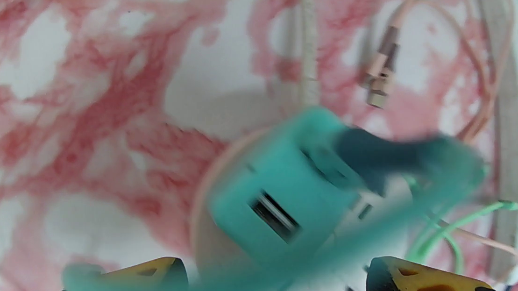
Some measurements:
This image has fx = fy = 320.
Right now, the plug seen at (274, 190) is 36 mm from the gripper tips.
